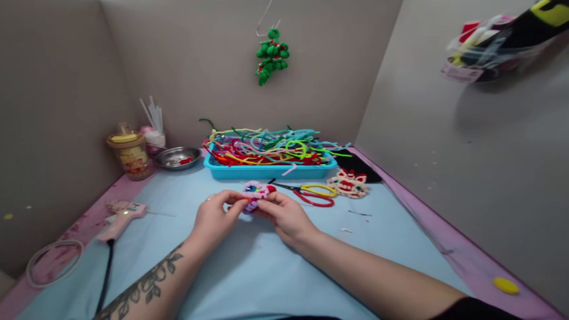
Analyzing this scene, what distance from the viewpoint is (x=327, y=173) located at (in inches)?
26.04

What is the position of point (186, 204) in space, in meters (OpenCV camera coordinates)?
(-0.231, 0.140, 0.477)

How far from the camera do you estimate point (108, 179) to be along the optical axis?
485mm

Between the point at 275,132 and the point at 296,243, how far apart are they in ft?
1.514

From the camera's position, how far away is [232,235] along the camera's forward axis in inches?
16.85

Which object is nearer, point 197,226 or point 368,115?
point 197,226

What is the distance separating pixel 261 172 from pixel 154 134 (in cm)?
38.2

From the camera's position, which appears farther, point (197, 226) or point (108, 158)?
point (108, 158)

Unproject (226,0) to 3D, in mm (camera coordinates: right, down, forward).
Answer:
(-140, -533, 439)

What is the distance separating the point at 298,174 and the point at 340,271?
32.4 centimetres

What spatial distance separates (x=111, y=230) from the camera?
0.379m

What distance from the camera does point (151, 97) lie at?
56.9 cm

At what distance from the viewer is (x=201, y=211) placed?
0.354 metres

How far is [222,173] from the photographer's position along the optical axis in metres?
0.585

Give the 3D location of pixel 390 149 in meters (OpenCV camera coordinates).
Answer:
(0.295, -0.045, 0.677)

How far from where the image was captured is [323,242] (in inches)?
14.35

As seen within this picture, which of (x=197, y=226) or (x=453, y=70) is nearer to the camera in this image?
(x=197, y=226)

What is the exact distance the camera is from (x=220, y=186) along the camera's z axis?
57.2 cm

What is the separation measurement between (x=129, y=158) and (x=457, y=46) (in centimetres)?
71.6

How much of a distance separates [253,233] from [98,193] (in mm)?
397

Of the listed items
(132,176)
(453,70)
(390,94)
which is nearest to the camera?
(453,70)

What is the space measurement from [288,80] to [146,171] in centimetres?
57.4

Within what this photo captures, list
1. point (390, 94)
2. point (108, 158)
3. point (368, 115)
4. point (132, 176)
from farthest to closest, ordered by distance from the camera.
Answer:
point (368, 115)
point (390, 94)
point (132, 176)
point (108, 158)
